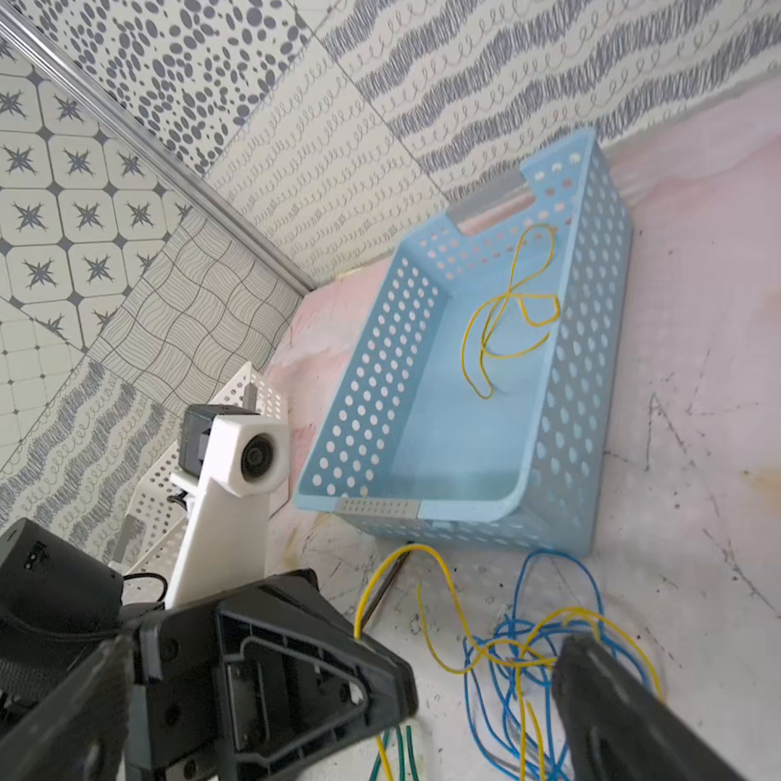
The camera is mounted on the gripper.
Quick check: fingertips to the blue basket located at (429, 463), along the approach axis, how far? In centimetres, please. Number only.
28.3

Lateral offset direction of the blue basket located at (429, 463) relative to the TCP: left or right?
right

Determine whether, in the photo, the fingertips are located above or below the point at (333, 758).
above

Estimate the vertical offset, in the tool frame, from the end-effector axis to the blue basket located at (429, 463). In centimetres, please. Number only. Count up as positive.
-15.2

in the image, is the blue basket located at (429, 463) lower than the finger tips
no

